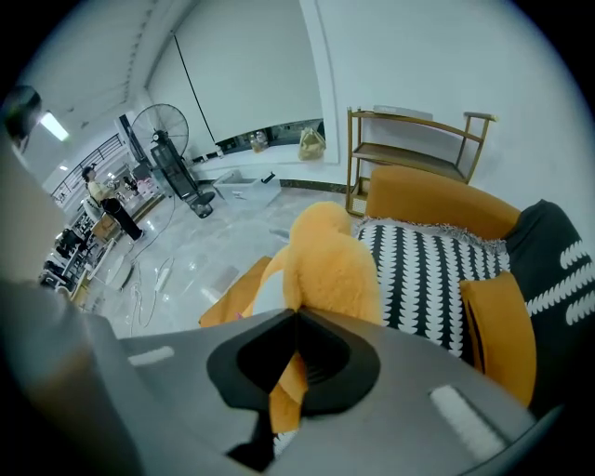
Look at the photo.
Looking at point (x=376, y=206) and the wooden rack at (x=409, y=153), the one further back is the wooden rack at (x=409, y=153).
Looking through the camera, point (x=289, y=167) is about 128.6 centimeters away.
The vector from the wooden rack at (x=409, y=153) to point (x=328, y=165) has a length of 61.4 centimeters.
